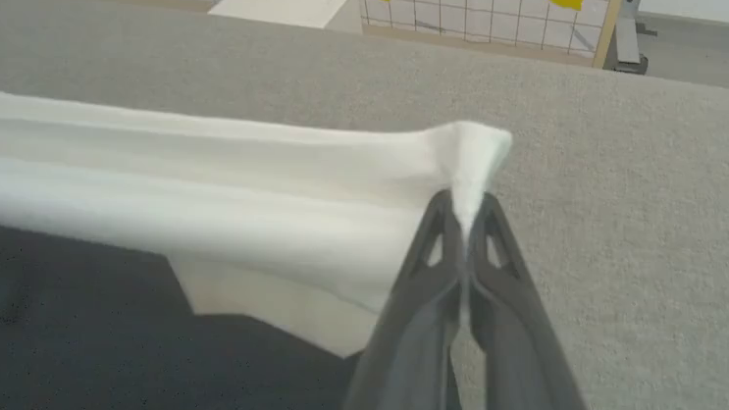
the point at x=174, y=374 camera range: 21.3 cm.
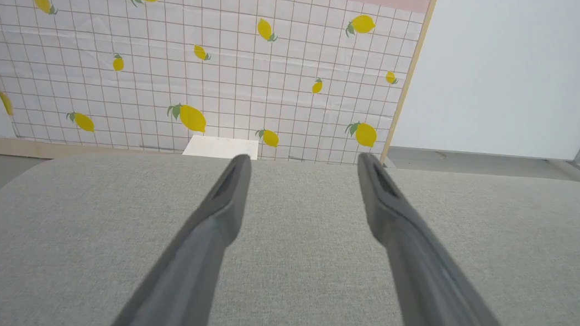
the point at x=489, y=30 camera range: 96.0 cm.
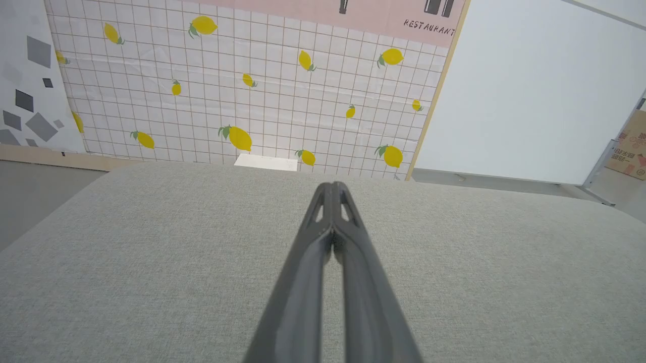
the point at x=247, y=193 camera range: 36.8 cm.
